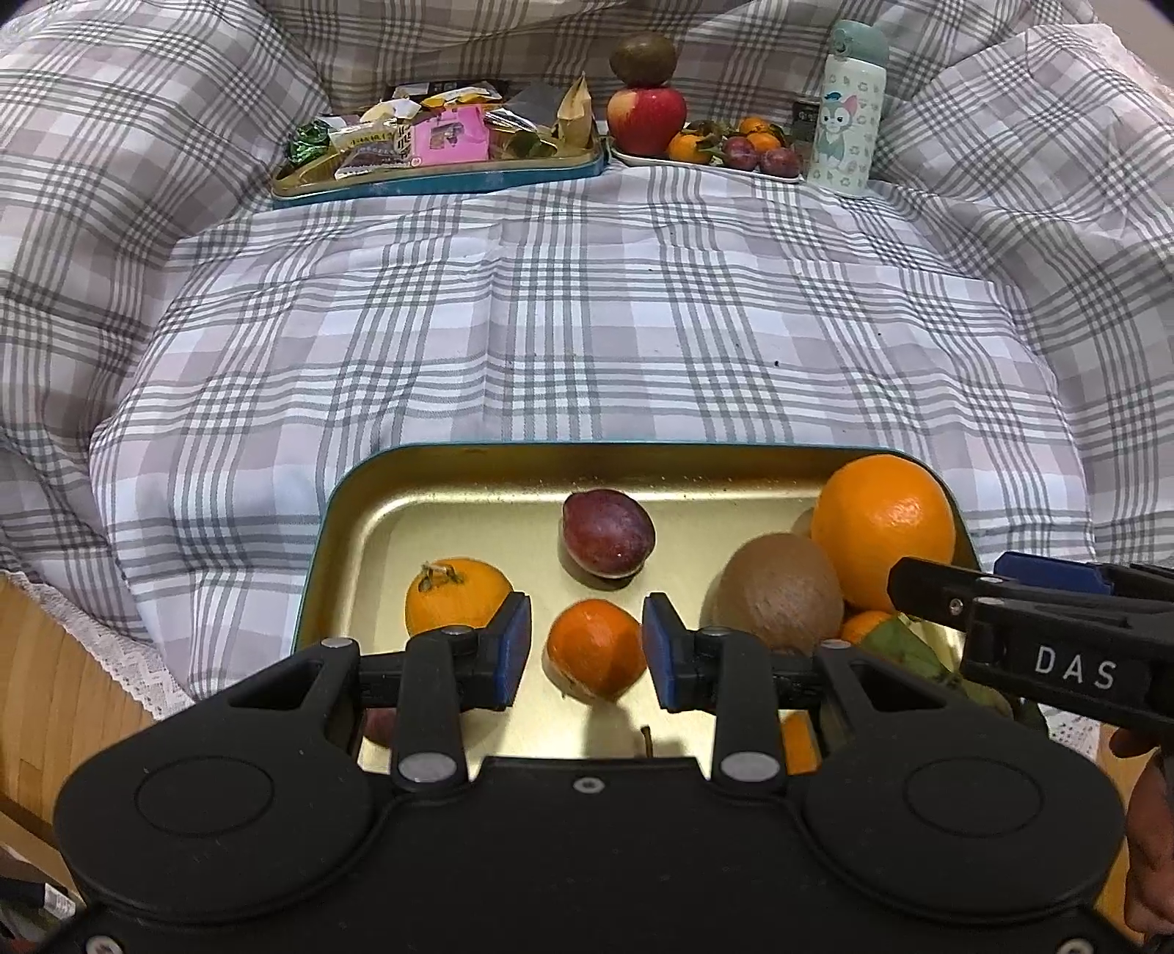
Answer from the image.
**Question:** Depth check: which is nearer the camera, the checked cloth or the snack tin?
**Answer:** checked cloth

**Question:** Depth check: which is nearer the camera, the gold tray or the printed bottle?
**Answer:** gold tray

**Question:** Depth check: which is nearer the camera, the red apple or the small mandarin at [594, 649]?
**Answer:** small mandarin

